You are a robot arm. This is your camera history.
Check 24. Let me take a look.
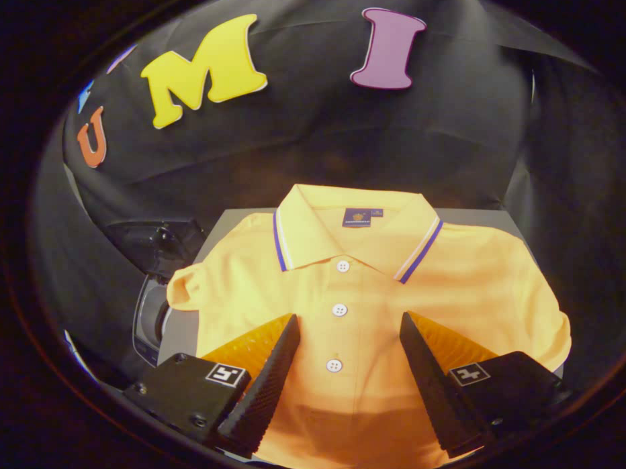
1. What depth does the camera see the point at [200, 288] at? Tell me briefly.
Looks like 6.6 inches.
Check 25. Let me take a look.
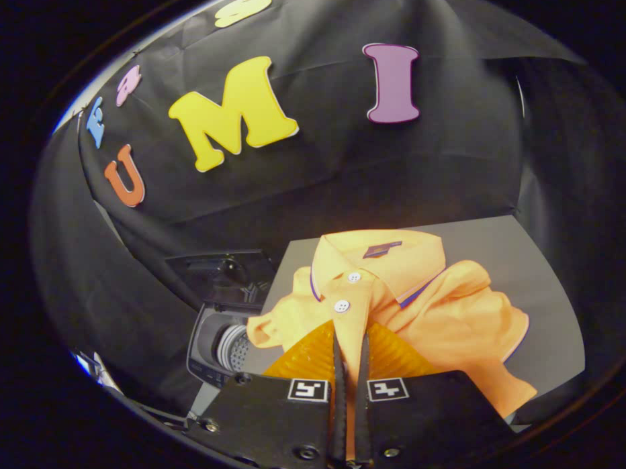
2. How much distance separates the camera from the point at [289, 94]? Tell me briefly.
About 17.4 inches from the camera.
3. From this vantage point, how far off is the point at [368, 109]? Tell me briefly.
Maybe 17.9 inches.
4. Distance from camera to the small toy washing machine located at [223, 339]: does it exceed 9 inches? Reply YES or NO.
YES
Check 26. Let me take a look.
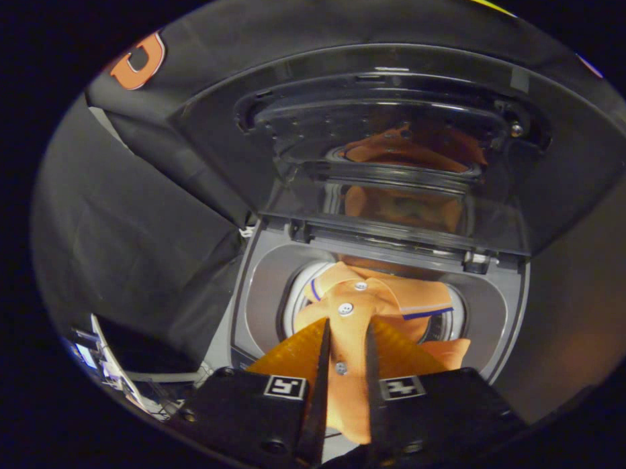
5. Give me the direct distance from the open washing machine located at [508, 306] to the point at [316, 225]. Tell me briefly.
approx 10.0 inches
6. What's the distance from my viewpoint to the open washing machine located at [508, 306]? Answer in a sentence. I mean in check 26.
The open washing machine located at [508, 306] sits about 5.8 inches away.
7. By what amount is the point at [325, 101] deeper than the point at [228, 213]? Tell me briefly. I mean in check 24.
Something like 4.8 inches.
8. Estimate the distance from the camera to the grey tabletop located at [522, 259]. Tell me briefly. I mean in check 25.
About 6.3 inches.
